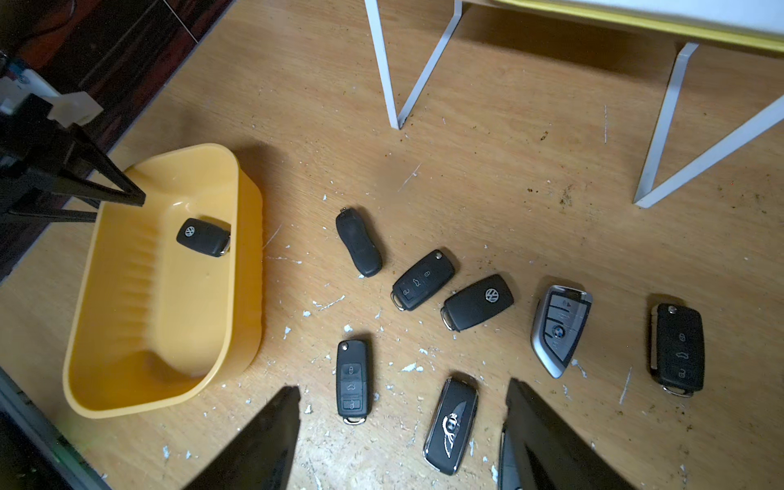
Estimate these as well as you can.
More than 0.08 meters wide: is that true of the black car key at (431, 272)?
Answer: Nope.
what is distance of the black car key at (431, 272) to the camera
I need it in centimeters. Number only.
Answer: 27.7
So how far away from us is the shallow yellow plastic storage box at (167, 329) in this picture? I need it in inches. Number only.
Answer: 12.6
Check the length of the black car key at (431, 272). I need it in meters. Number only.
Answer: 0.070
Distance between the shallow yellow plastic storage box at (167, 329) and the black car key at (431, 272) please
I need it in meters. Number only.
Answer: 0.314
